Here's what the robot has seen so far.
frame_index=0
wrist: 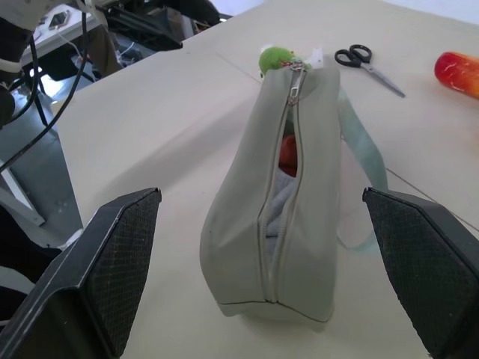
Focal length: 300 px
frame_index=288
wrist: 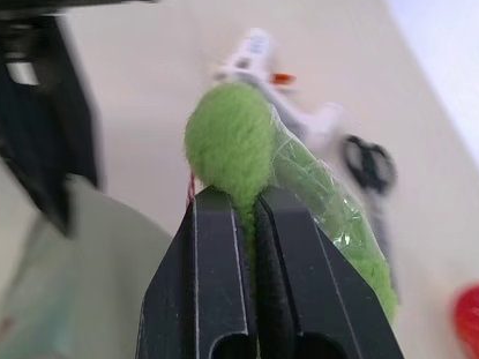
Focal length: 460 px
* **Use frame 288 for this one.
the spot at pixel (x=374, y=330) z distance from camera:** 6 centimetres
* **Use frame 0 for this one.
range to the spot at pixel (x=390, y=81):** 49 centimetres
